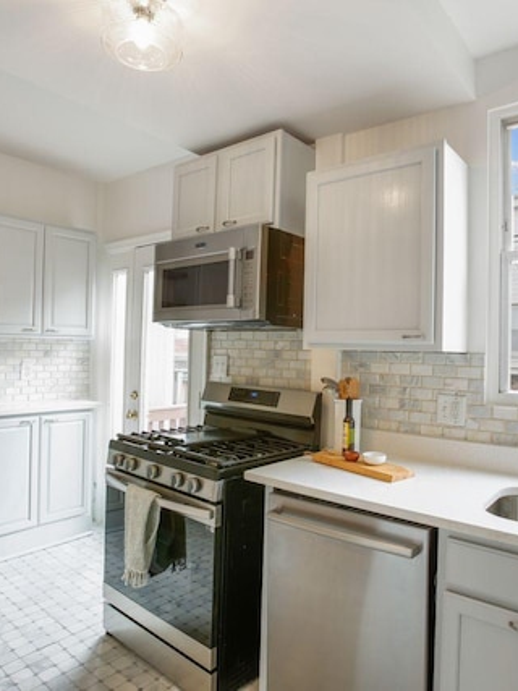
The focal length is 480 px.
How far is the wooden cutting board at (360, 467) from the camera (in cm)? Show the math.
Endpoints: (310, 457), (411, 477)
Physical span ≈ 40.2 cm
Span in pixels = √((411 - 310)² + (477 - 457)²) = 103 px
Distance from the camera = focal length × physical span / span in pixels = 480 × 40.2 / 103 = 187.3 cm
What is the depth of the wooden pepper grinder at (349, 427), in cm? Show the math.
Endpoints: (348, 376), (348, 461)
Physical span ≈ 37.2 cm
Span in pixels = 461 - 376 = 85 px
Distance from the camera = focal length × physical span / span in pixels = 480 × 37.2 / 85 = 210.1 cm
